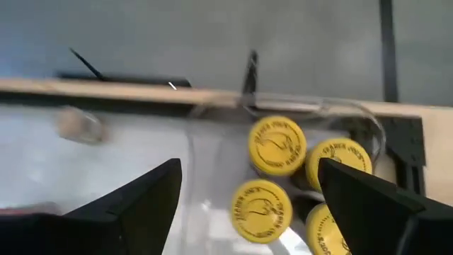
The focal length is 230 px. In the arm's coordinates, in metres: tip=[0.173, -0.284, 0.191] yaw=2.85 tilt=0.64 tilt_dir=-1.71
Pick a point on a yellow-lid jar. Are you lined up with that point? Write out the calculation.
Yellow-lid jar: at (338, 149)
Where the gripper would land if it went straight down: (253, 178)
Error right in the picture: about 0.070 m
Error up in the picture: about 0.023 m
Picture right, in the arm's axes = (cos(yaw), sin(yaw)) = (cos(2.85), sin(2.85)) = (-0.958, 0.287)
Picture up, in the arm's axes = (-sin(yaw), cos(yaw)) = (-0.287, -0.958)
Move = error right * picture right + error up * picture up = 0.070 * (-0.958, 0.287) + 0.023 * (-0.287, -0.958) = (-0.074, -0.002) m
Target = tip + move = (0.173, -0.284) + (-0.074, -0.002) = (0.099, -0.286) m
Length of the move = sqrt((-0.074)^2 + (-0.002)^2) = 0.074 m
Lined up (within 0.02 m)? 0.074 >= 0.02, so no
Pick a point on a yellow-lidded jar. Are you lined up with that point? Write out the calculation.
Yellow-lidded jar: at (262, 207)
Where the gripper would land if it went straight down: (253, 178)
Error right in the picture: about 0.007 m
Error up in the picture: about -0.023 m
Picture right, in the arm's axes = (cos(yaw), sin(yaw)) = (cos(2.85), sin(2.85)) = (-0.958, 0.287)
Picture up, in the arm's axes = (-sin(yaw), cos(yaw)) = (-0.287, -0.958)
Move = error right * picture right + error up * picture up = 0.007 * (-0.958, 0.287) + (-0.023) * (-0.287, -0.958) = (0.000, 0.024) m
Target = tip + move = (0.173, -0.284) + (0.000, 0.024) = (0.173, -0.260) m
Length of the move = sqrt(0.000^2 + 0.024^2) = 0.024 m
Lined up (within 0.02 m)? 0.024 >= 0.02, so no
